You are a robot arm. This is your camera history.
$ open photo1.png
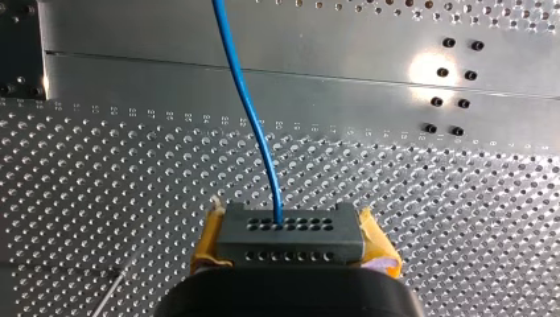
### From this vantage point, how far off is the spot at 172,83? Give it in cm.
42.5 cm

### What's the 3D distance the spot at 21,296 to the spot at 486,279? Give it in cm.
58.7 cm

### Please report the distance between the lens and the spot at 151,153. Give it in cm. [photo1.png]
45.0 cm

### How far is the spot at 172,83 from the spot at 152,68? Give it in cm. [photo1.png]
2.5 cm

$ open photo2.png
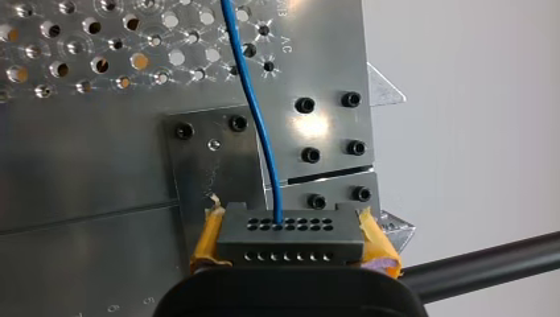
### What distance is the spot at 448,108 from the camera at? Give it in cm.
30.0 cm

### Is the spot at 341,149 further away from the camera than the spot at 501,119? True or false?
false

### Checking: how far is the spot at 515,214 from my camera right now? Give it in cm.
33.3 cm

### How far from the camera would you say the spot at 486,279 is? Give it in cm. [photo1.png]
50.1 cm

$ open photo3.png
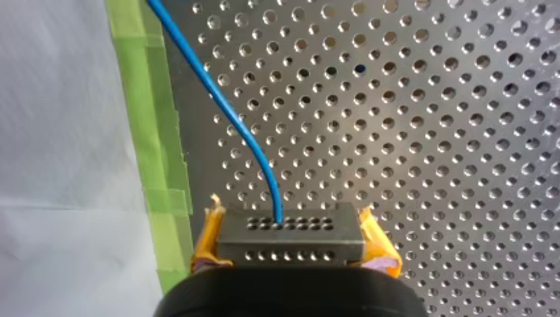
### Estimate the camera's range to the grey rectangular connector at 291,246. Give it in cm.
10.8 cm

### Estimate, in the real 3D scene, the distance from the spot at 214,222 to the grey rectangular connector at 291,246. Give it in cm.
2.8 cm

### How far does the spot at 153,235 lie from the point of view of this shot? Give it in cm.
37.7 cm

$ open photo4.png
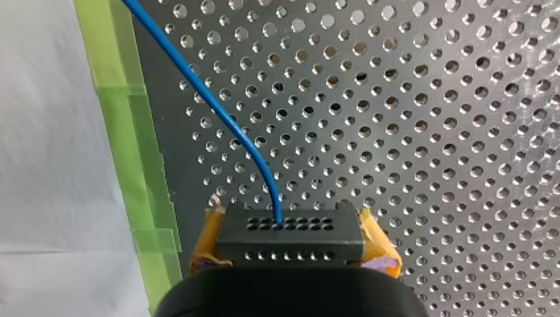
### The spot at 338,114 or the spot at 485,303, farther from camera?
the spot at 485,303

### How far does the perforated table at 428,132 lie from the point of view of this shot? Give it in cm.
29.4 cm

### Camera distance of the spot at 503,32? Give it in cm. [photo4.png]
26.1 cm

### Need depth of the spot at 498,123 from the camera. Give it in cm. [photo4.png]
28.5 cm

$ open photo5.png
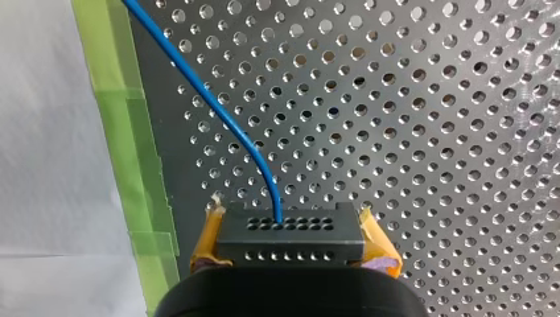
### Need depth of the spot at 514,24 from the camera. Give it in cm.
25.8 cm

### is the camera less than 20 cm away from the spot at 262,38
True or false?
false

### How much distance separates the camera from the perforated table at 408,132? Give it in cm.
29.4 cm

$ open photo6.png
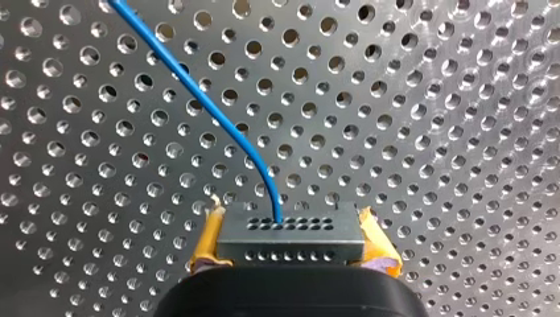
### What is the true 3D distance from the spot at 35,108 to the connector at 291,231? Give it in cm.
17.4 cm

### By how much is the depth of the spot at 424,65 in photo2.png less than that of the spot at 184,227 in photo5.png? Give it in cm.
6.1 cm

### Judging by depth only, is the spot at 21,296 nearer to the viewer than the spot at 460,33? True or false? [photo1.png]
false

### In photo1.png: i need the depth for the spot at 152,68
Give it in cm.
41.9 cm

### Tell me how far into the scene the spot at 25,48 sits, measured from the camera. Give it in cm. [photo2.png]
20.2 cm

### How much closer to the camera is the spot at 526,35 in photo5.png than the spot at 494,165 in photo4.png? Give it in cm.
3.9 cm

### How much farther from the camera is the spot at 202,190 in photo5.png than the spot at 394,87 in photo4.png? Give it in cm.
5.0 cm

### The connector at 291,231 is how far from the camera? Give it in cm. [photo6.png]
11.4 cm

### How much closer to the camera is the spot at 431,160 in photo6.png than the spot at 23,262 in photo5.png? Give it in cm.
15.8 cm

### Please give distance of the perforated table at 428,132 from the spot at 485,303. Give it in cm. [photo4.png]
17.1 cm

